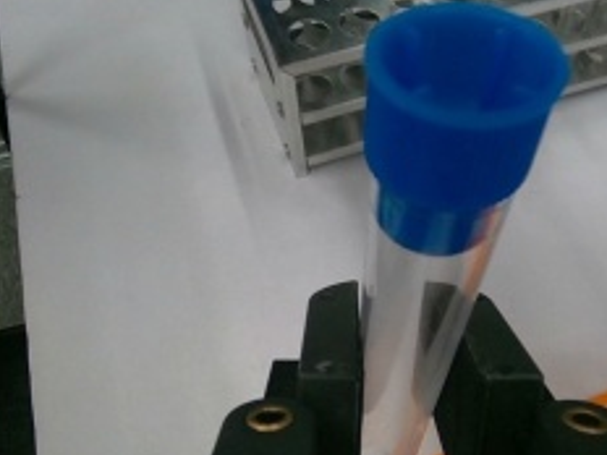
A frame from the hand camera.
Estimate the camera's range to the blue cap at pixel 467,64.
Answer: Approximately 5.0 cm.
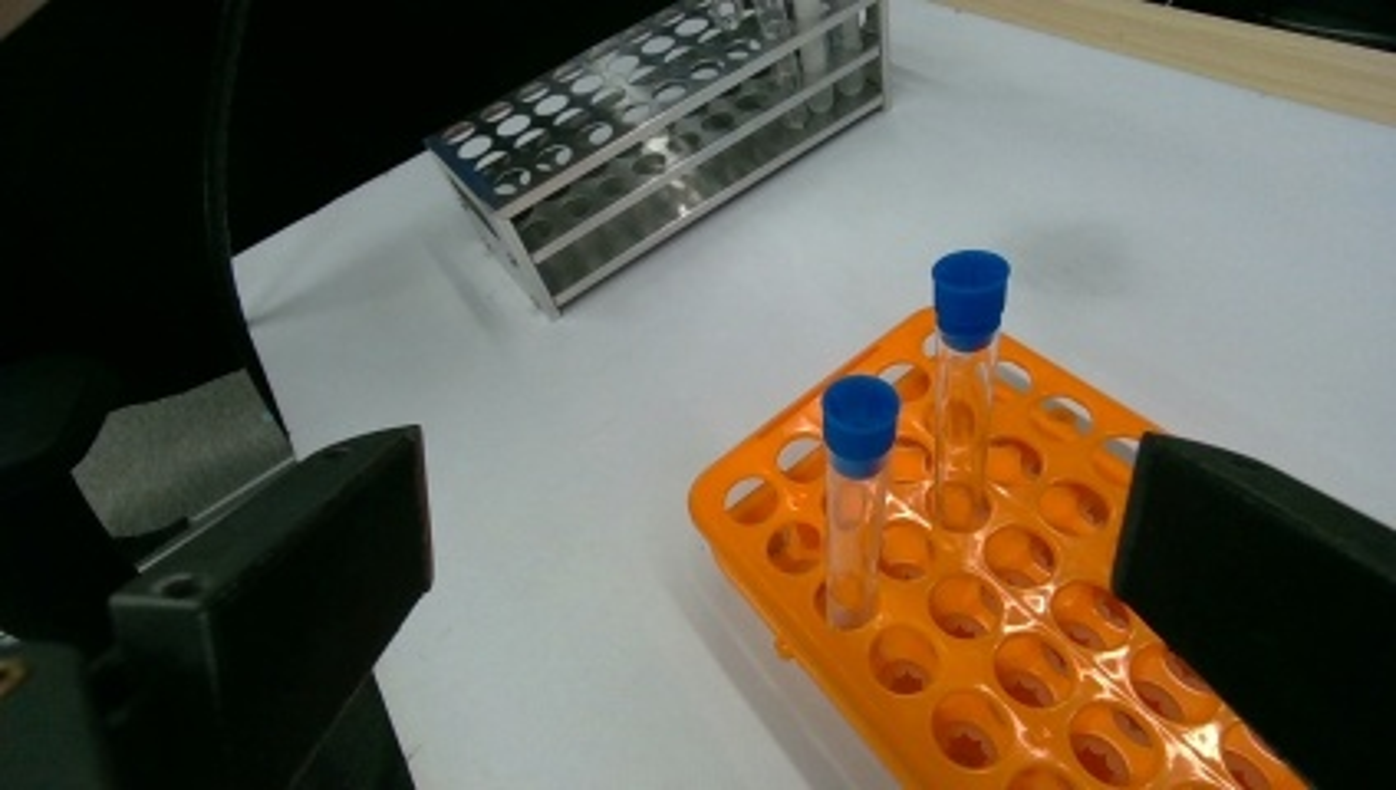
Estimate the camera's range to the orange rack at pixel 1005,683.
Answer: Approximately 18.3 cm.
